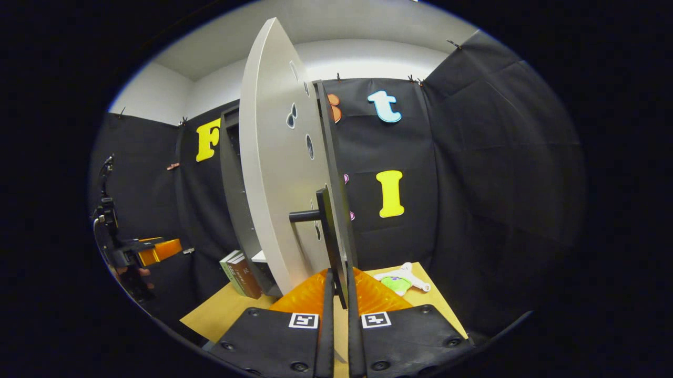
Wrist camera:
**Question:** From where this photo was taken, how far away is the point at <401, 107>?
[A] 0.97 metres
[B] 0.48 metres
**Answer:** [A]

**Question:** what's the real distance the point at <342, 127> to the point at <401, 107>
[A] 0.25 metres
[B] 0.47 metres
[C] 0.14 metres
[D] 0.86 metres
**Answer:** [B]

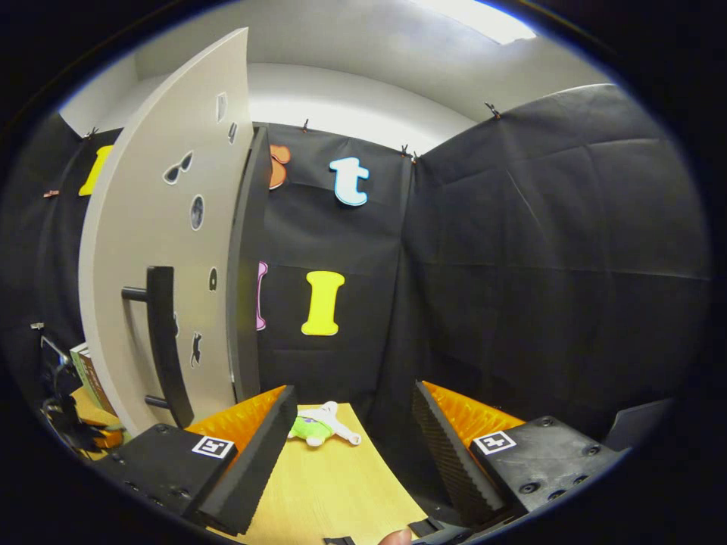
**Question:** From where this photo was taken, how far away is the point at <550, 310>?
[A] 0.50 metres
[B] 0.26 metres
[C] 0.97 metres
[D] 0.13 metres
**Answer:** [A]

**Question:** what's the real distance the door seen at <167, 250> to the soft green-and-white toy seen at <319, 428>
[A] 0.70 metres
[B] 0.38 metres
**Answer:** [A]

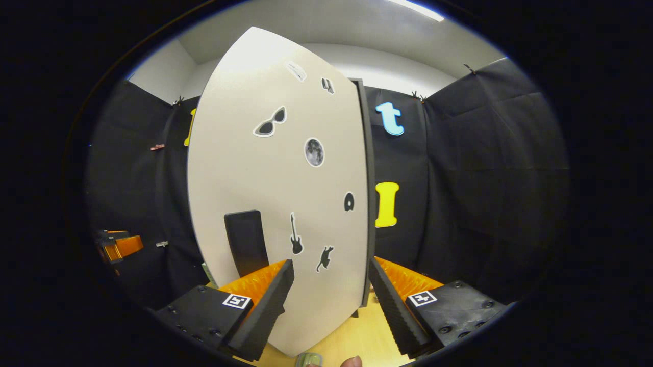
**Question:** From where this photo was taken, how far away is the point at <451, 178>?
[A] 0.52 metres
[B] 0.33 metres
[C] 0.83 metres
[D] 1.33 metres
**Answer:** [C]

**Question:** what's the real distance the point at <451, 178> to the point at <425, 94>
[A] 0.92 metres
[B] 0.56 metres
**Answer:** [A]

